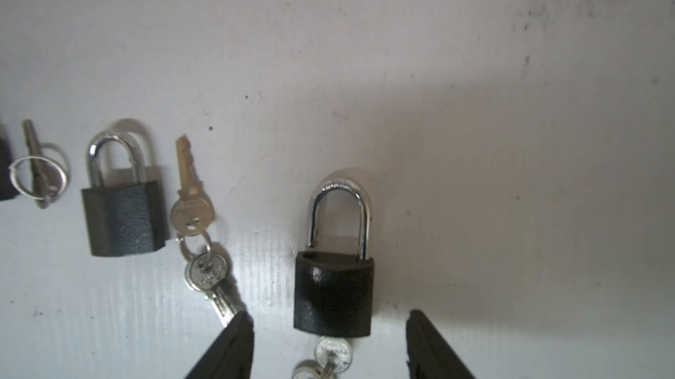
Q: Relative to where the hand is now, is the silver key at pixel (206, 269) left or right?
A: Left, I think.
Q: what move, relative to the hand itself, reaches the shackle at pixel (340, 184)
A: Go 0.6 centimetres right, 2.9 centimetres up and 3.9 centimetres forward.
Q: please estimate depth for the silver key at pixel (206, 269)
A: That's 12.6 centimetres.
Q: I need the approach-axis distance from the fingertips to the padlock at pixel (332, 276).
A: Roughly 1.8 centimetres ahead of the tips.
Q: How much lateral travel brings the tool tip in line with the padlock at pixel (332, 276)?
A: Best guess: 0.2 centimetres right.
